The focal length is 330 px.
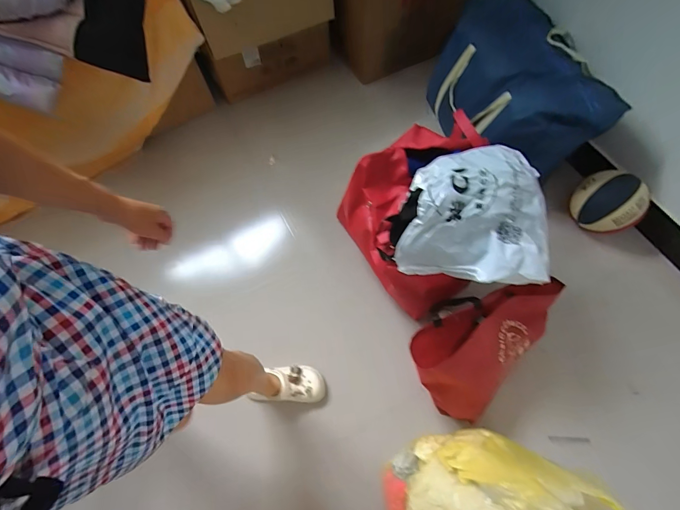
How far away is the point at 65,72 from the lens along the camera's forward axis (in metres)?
0.920

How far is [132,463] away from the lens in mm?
522

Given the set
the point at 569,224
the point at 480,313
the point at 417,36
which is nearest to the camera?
the point at 480,313

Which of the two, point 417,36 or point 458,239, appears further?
point 417,36

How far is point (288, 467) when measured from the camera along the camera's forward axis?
1103mm

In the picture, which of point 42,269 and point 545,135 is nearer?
point 42,269

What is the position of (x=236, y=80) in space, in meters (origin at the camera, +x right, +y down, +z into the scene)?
(-0.412, -0.695, 1.324)

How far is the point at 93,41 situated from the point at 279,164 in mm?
935

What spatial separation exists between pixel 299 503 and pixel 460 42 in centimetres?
156.5

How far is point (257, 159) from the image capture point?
173.2 centimetres

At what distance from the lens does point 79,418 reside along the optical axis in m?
0.366

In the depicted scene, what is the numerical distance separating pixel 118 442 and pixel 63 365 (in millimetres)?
163

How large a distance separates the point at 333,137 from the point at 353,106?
205 mm

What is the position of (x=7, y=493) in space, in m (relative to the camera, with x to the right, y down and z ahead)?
(-0.307, 0.220, 0.306)

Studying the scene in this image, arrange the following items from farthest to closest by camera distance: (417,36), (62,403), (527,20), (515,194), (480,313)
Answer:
(417,36) → (527,20) → (480,313) → (515,194) → (62,403)

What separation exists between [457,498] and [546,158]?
1.046 metres

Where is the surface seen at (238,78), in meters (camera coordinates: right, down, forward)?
(-0.402, -0.698, 1.316)

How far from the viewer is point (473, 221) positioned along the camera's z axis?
78.4cm

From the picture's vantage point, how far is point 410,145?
96.2cm

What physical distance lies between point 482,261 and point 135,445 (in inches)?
30.54

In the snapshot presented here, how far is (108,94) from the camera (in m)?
0.995

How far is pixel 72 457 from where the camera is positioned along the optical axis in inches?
14.84

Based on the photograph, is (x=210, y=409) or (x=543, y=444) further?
(x=210, y=409)
